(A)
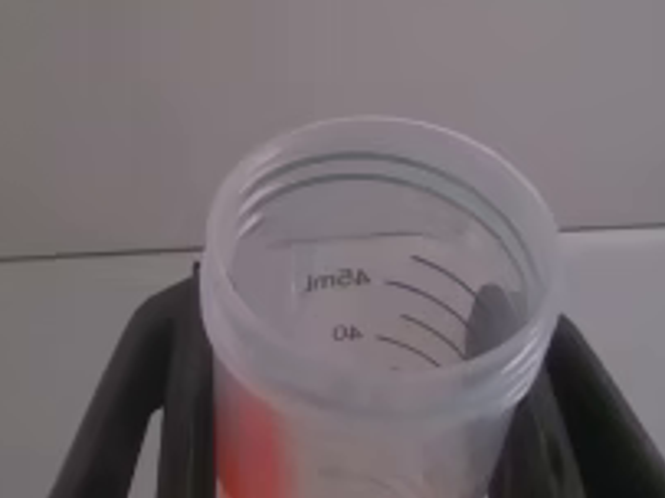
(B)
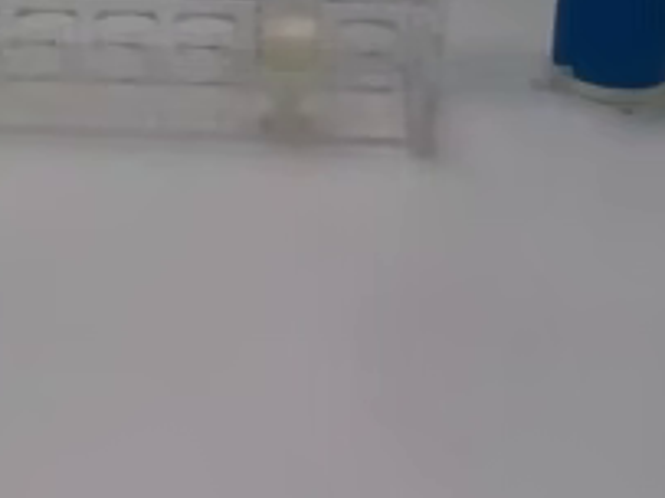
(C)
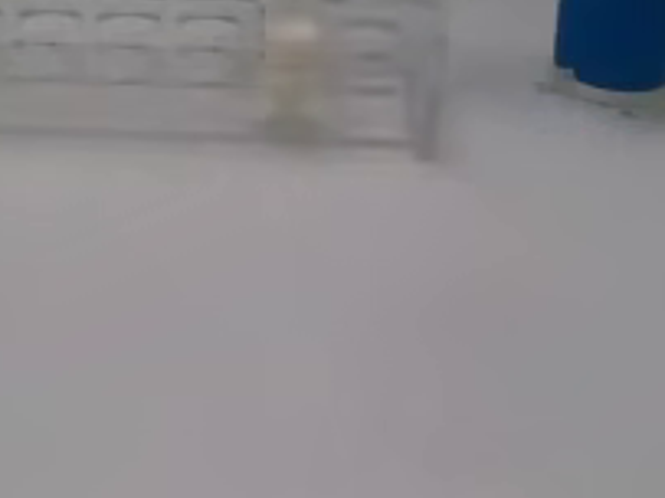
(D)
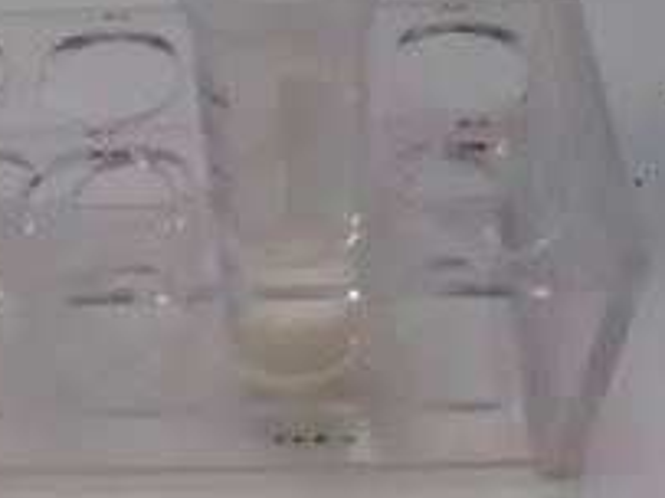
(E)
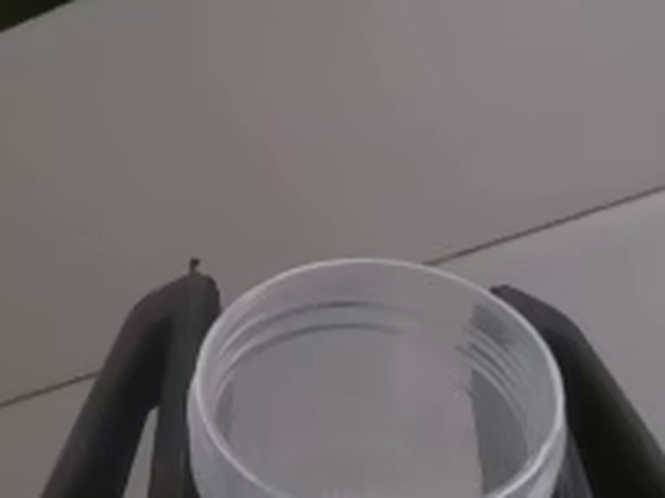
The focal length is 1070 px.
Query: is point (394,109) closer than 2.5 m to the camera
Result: yes
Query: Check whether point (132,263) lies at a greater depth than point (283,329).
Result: yes
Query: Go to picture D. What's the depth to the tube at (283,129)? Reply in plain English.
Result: The camera is 0.184 m from the tube at (283,129).
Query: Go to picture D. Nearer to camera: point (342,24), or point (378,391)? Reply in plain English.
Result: Looks like point (342,24).
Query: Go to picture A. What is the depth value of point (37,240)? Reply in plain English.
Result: 1.115 m or so.
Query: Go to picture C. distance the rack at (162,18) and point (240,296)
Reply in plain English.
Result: Estimated: 0.140 m.
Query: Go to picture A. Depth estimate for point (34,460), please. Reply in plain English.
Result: Point (34,460) sits about 1.022 m away.
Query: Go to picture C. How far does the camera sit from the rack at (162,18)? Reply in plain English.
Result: The depth is 0.451 m.
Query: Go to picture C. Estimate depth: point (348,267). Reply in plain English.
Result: Estimated at 0.396 m.
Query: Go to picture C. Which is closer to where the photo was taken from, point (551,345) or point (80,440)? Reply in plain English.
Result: Point (80,440) is the nearer one.
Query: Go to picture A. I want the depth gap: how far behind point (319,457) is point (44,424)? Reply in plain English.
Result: 0.936 m behind.
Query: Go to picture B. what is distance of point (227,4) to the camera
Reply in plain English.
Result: About 0.451 m.
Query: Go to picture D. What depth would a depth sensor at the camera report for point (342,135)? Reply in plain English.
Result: I'd say 0.188 m.
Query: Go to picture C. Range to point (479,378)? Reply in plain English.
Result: Depth: 0.349 m.
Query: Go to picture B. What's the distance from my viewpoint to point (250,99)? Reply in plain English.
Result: About 0.482 m.
